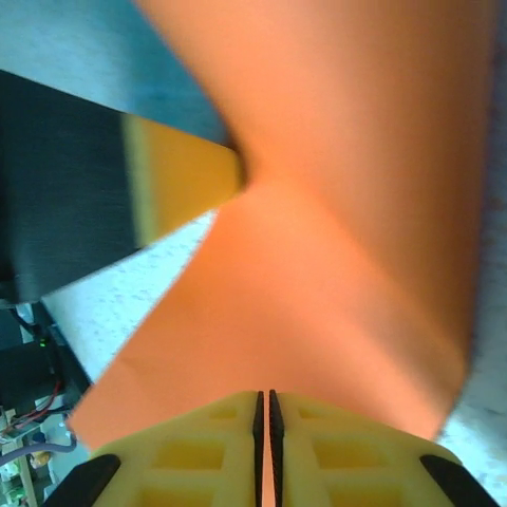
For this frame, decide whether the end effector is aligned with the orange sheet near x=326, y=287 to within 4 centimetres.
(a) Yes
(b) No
a
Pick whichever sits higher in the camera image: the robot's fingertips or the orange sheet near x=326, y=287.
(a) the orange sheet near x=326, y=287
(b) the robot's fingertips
a
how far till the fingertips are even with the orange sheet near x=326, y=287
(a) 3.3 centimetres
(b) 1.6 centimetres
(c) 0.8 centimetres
a
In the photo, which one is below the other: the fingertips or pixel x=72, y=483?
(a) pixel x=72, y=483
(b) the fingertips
a
